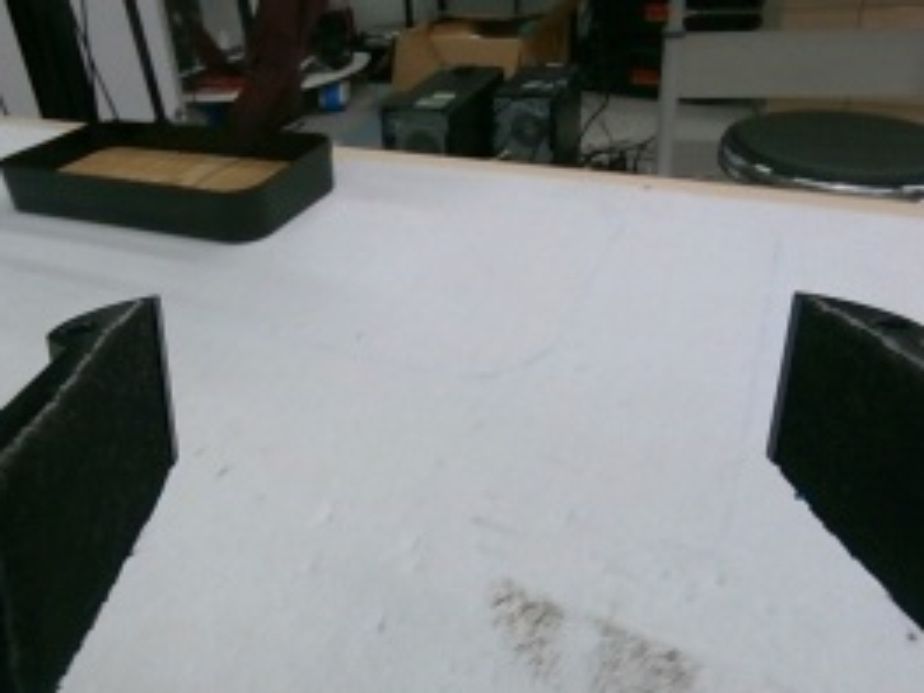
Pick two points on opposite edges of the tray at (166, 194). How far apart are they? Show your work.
Actual span: about 19.9 cm
Edges: (1, 169), (326, 191)
Span in pixels = sqrt((326 - 1)^2 + (191 - 169)^2) = 326 px
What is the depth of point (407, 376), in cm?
28.4
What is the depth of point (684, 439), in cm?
24.2
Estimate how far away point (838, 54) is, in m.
1.666
